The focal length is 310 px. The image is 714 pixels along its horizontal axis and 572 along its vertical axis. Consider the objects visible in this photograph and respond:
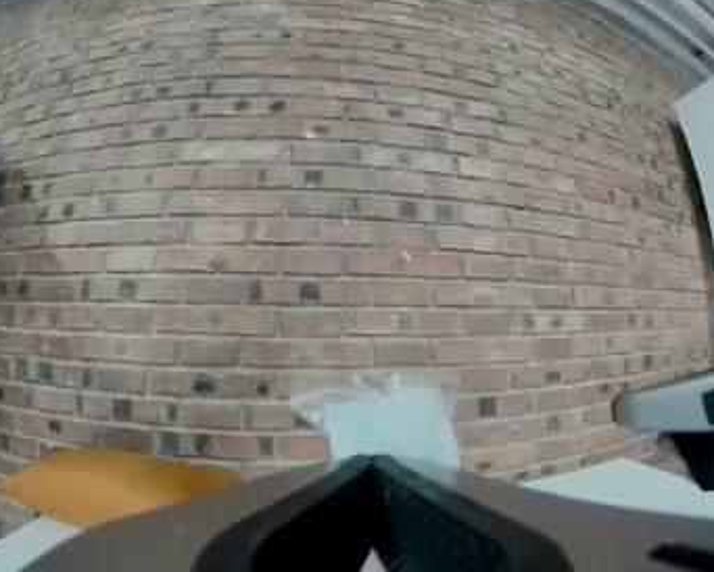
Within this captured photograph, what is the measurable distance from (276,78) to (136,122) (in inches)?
13.08

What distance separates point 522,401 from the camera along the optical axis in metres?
0.602

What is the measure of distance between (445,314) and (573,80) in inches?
35.39

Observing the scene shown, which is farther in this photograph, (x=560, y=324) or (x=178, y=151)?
(x=560, y=324)

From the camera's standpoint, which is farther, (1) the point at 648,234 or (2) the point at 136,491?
(1) the point at 648,234

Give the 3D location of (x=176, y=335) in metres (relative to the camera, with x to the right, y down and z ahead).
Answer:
(-0.336, 0.088, 0.534)

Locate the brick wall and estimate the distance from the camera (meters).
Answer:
[318, 191], 0.614 meters

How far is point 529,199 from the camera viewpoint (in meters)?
0.681

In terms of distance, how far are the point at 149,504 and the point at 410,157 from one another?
759 millimetres

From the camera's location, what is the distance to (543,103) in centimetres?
74.8

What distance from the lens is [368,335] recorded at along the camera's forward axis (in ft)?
1.909

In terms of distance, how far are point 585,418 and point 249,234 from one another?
33.77 inches

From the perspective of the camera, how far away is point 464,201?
2.148ft

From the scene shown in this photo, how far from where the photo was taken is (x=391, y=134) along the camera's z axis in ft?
2.158

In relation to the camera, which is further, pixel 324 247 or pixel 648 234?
pixel 648 234

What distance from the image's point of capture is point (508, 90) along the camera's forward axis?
0.734m

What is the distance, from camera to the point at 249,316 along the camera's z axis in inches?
21.97

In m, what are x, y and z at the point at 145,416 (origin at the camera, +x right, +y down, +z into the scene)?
(-0.401, 0.242, 0.501)
